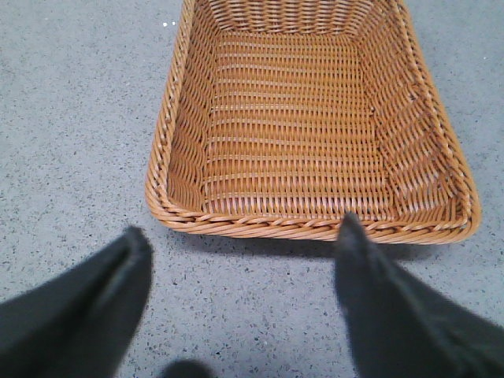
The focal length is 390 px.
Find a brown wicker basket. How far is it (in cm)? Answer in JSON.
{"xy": [303, 117], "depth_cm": 39.3}
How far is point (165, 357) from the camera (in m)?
0.27
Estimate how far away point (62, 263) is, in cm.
30.5
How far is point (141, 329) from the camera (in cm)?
27.8
